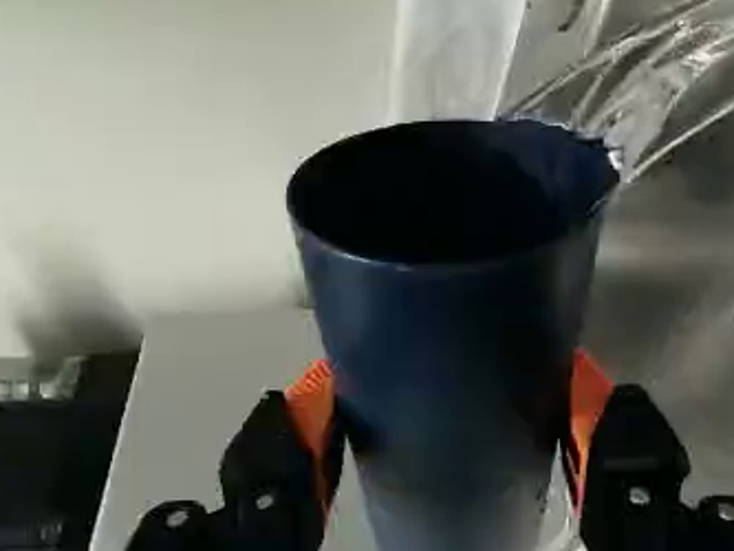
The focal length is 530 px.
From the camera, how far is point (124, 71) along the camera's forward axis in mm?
468

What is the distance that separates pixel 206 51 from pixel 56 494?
1.292 feet

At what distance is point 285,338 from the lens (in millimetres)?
570

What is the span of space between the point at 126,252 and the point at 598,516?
1.952 ft

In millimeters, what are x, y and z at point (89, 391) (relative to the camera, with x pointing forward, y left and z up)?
(567, 269, -114)

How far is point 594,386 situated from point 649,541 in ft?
0.154

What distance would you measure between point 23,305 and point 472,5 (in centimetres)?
59.9

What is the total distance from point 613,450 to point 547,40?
309mm

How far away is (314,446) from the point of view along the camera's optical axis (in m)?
0.145

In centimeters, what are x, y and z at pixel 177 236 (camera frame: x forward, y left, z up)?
(60.6, 20.0, 4.1)

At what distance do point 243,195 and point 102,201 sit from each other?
0.134 m

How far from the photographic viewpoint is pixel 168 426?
502 millimetres

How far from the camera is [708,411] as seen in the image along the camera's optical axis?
28.9cm

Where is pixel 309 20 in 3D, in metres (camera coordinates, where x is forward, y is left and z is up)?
(0.437, 0.044, 0.205)

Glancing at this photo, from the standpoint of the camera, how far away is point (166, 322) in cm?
58.0

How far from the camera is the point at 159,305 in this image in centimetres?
68.5

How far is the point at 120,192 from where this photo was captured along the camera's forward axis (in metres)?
0.560

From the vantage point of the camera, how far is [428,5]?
40.2cm
